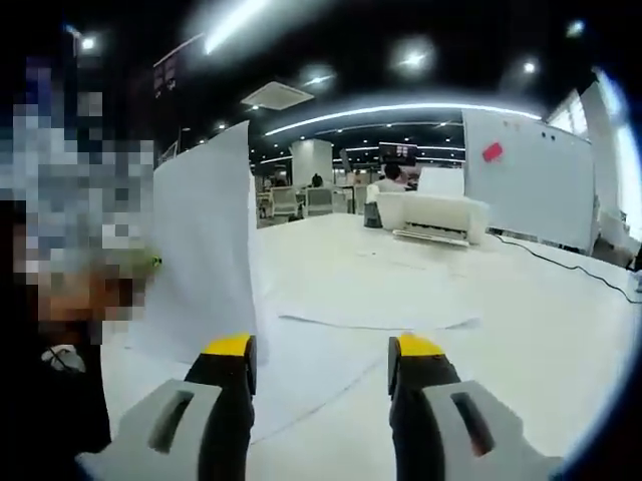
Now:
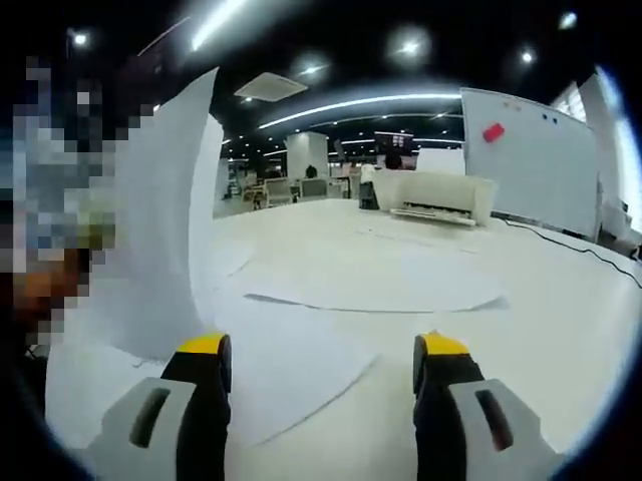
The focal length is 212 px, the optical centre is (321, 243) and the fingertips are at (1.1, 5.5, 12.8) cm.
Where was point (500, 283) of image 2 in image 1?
[485, 302]
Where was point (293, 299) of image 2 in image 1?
[306, 315]
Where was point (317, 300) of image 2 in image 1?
[325, 315]
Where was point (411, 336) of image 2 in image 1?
[387, 339]
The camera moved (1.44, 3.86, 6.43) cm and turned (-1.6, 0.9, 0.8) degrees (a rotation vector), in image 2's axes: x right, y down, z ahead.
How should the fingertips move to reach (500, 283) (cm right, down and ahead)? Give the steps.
Same point in image 1: (485, 302)
Lens distortion: too large to triangulate
Estimated depth ≈ 20.3 cm
Right of the camera ≈ 23.8 cm
Down from the camera ≈ 5.3 cm
From the fingertips = (right, down, depth) − fingertips = (23.8, 5.3, 20.3) − (1.1, 5.5, 12.8) = (22.7, -0.2, 7.5) cm
Would closing now pinch that exact spot? no
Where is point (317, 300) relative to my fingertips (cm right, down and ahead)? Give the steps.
Same point in image 1: (325, 315)
Lens distortion: too large to triangulate
Estimated depth ≈ 20.8 cm
Right of the camera = (x − centre x) × depth ÷ focal length = (317 − 321) × 20.8 ÷ 212 = -0.4 cm
Down from the camera = (y − centre y) × depth ÷ focal length = (300 − 243) × 20.8 ÷ 212 = 5.6 cm
From the fingertips = (right, down, depth) − fingertips = (-0.4, 5.6, 20.8) − (1.1, 5.5, 12.8) = (-1.5, 0.1, 8.0) cm
Would closing now pinch that exact spot? no
